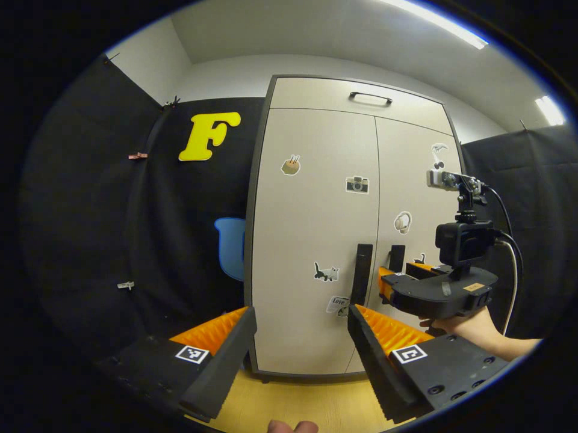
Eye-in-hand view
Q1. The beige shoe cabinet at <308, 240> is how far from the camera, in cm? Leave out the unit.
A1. 37.5

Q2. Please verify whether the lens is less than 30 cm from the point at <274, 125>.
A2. No

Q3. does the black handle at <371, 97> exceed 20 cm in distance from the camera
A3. Yes

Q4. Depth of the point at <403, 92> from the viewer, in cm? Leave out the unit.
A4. 38.7

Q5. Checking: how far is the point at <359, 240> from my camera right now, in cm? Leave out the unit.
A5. 36.6

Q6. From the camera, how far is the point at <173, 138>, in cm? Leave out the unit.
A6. 78.3

